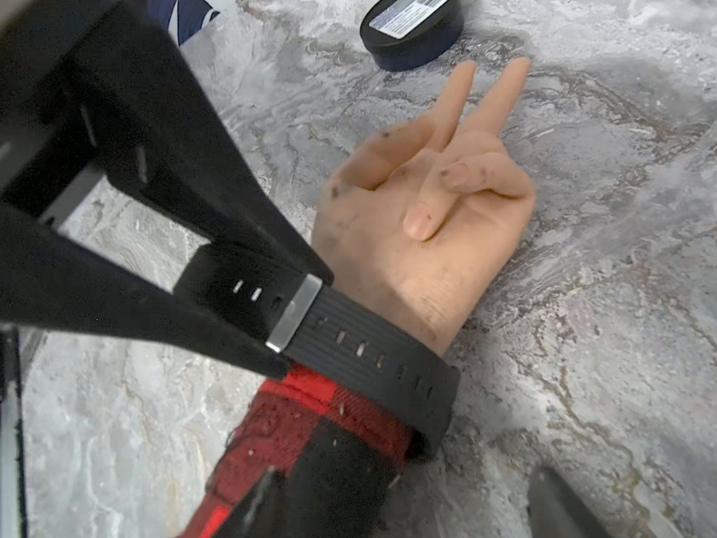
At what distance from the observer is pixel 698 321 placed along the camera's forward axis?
141mm

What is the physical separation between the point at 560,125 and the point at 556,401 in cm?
14.2

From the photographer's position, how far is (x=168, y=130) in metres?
0.107

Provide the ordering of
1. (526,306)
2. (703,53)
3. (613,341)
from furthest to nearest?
(703,53)
(526,306)
(613,341)

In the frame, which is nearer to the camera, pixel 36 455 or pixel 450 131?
pixel 450 131

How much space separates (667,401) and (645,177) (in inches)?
3.84

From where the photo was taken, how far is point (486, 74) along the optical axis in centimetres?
26.4

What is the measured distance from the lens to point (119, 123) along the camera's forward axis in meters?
0.109

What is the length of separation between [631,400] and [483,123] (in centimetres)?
12.3

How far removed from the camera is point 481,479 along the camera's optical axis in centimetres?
15.1

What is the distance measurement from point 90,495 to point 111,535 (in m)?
0.030

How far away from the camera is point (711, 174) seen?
0.539 ft

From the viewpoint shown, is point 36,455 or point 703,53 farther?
point 36,455

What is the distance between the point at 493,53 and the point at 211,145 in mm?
232

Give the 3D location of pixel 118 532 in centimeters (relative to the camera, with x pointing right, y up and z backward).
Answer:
(-11.1, -11.6, -21.8)

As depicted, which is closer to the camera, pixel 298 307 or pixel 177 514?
pixel 298 307

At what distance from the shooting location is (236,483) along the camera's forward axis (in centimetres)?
12.3

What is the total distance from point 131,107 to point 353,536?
0.117 metres

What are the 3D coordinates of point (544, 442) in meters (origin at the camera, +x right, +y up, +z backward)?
(0.069, -0.059, -0.147)

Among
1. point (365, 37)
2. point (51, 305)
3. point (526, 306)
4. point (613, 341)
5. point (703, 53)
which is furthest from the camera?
point (365, 37)

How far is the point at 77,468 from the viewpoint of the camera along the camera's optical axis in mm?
253

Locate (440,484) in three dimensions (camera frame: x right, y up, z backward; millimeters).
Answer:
(32, -75, -157)

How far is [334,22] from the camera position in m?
0.407
